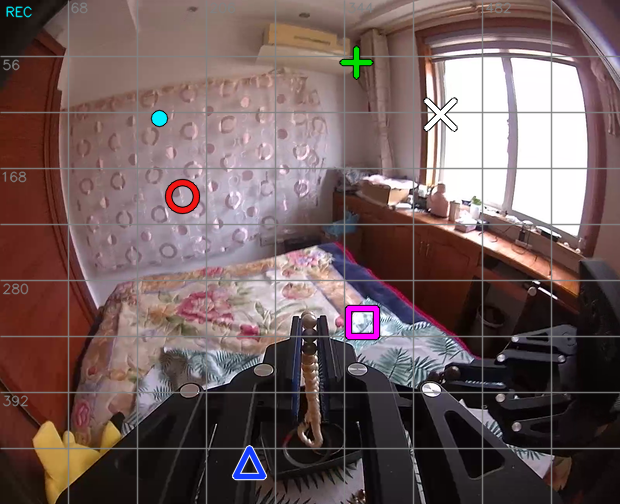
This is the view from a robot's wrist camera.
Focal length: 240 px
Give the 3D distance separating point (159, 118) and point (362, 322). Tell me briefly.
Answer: Around 1960 millimetres, point to point.
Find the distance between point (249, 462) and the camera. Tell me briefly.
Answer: It's 45 millimetres away.
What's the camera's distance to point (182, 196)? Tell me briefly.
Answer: 1666 millimetres or so.
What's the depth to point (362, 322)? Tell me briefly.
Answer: 912 millimetres or so.
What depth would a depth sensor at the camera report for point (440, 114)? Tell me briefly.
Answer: The camera is 1475 millimetres from point (440, 114).
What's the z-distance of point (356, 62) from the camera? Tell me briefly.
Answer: Looks like 1568 millimetres.
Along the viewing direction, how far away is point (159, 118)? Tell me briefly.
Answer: Roughly 1306 millimetres from the viewpoint.
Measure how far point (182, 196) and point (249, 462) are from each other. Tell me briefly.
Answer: Somewhere around 1997 millimetres.
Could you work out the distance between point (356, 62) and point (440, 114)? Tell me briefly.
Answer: 894 millimetres or so.
